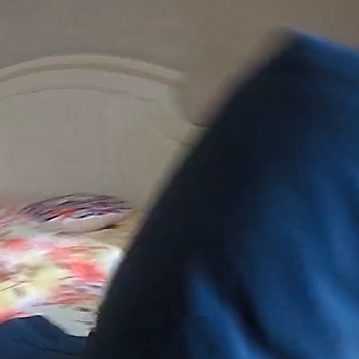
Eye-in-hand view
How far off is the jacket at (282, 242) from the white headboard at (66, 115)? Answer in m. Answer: Roughly 1.675 m
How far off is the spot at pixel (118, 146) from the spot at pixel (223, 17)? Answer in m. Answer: Roughly 0.615 m
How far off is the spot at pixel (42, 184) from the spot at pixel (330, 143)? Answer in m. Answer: Roughly 1.755 m
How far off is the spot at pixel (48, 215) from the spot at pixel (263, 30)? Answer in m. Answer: Roughly 0.933 m
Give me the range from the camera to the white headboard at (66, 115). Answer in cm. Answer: Roughly 165.5 cm
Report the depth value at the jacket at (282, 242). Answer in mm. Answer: Roughly 72 mm
